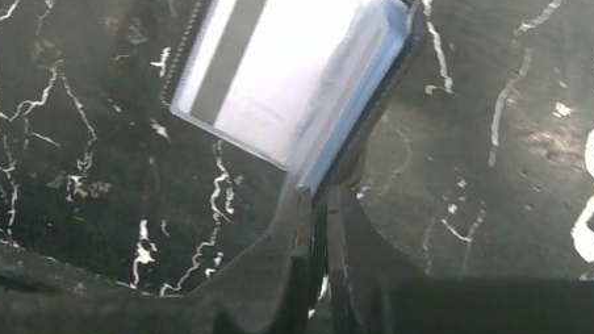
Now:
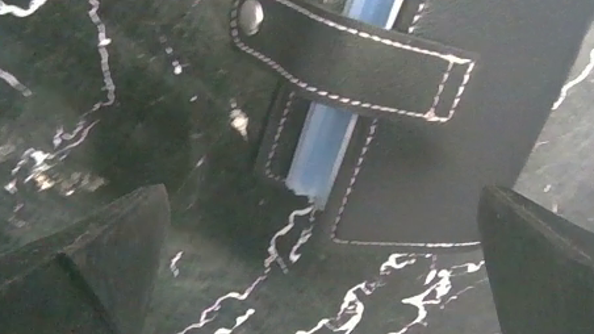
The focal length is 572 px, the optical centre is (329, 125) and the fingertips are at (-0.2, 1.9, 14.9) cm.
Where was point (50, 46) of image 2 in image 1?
[59, 116]
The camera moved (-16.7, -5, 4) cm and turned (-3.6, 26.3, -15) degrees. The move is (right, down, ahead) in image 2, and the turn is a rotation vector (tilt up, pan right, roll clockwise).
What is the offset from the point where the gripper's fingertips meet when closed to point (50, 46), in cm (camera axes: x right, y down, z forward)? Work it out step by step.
In image 1: (59, 116)
Lens distortion: small
Without the rotation = (59, 116) rotated by (3.6, -26.3, 15) degrees = (-367, -80)
Disparity in x = -367 − 50 = -417 px
Pixels from centre = -367 − 329 = -696 px
Depth = (focal length × move right − pixels from centre × move ahead) ÷ disparity = (572 × (-16.7) − (-696) × 4) ÷ (-417) = (-9552.4 − (-2784)) ÷ (-417) = -6768.4 ÷ (-417) = 16.2 cm
Right of the camera = (x − centre x) × depth ÷ focal length = (50 − 329) × 16.2 ÷ 572 = -7.9 cm
Down from the camera = (y − centre y) × depth ÷ focal length = (46 − 125) × 16.2 ÷ 572 = -2.2 cm
From the fingertips = (right, down, depth) − fingertips = (-7.9, -2.2, 16.2) − (-0.2, 1.9, 14.9) = (-7.7, -4.1, 1.3) cm
Between the fingers? no
